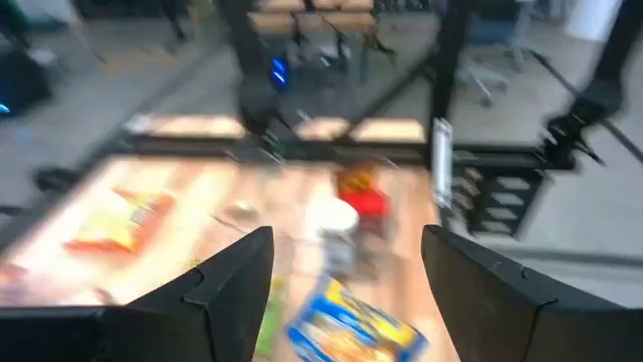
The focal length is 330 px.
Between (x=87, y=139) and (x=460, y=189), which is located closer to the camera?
(x=460, y=189)

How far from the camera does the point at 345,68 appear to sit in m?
3.306

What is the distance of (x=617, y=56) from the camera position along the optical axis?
48.3 cm

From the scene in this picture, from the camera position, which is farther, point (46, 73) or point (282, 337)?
point (46, 73)

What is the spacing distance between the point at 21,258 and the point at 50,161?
2.414 meters

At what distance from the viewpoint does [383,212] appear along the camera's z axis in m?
0.472

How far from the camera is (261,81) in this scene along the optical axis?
60.6cm

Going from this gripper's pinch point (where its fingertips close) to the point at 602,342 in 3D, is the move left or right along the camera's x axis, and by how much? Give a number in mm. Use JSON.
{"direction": "right", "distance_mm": 30}

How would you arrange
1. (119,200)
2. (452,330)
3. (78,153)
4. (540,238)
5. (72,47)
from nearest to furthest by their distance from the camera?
1. (452,330)
2. (119,200)
3. (540,238)
4. (78,153)
5. (72,47)

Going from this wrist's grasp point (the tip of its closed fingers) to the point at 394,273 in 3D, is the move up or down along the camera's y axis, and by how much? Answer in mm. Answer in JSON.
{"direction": "down", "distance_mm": 113}

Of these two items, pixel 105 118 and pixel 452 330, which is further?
pixel 105 118

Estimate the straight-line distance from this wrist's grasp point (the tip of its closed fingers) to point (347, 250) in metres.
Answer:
0.332

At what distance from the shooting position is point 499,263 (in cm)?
7.7

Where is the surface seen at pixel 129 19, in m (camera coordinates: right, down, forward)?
(-3.086, -2.609, 5.106)

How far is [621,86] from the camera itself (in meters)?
0.509

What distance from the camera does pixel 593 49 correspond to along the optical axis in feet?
11.218

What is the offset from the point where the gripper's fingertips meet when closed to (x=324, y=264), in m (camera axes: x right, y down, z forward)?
(-0.009, 0.096, 0.355)

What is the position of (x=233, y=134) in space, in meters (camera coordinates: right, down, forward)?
(-0.226, -0.125, 0.818)

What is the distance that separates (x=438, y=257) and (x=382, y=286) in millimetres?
397

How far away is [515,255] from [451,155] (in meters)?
1.130

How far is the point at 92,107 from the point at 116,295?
335.8 centimetres

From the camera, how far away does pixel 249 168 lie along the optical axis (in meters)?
0.712

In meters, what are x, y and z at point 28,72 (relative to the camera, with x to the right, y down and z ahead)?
(-2.827, -1.066, 3.086)

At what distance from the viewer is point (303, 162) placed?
0.701 metres

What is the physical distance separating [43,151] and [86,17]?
12.287 ft

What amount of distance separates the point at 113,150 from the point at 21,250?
11.46 inches

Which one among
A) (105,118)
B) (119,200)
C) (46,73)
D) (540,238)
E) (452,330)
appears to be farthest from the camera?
(46,73)
